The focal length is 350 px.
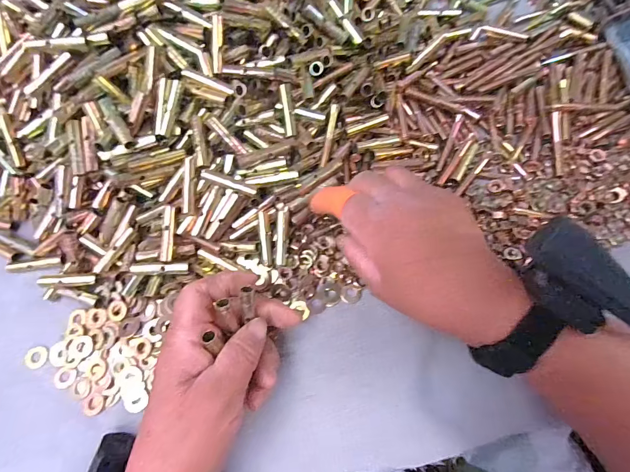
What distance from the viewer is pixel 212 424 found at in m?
0.191

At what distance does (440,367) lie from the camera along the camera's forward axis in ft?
0.858

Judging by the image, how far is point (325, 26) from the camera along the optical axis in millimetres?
305

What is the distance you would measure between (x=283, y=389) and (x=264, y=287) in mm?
77

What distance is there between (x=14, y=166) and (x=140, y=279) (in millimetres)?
158

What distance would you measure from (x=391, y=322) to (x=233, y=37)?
271 millimetres

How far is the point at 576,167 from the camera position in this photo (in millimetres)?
309

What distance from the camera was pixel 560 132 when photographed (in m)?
0.310

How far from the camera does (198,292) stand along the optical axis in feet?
0.752

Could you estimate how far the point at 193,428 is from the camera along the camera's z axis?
0.612 feet

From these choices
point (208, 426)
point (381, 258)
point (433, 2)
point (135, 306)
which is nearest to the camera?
point (208, 426)

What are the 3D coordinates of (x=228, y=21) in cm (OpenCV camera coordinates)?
(-7.5, -18.5, 30.4)

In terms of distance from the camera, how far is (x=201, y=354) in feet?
0.689

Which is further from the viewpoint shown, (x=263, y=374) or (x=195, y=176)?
(x=195, y=176)

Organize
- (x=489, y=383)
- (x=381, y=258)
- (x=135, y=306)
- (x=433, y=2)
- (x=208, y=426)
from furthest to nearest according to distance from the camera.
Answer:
(x=433, y=2), (x=135, y=306), (x=489, y=383), (x=381, y=258), (x=208, y=426)

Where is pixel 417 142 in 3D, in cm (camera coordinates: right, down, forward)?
(9.2, -8.4, 31.5)

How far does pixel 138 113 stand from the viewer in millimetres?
271

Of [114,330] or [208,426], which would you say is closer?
[208,426]

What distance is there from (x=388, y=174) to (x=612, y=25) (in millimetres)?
287

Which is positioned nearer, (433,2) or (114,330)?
(114,330)

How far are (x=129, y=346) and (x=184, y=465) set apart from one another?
0.398 ft

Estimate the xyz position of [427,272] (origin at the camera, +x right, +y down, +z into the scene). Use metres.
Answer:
(0.069, 0.023, 0.217)

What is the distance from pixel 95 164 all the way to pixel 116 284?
96 mm
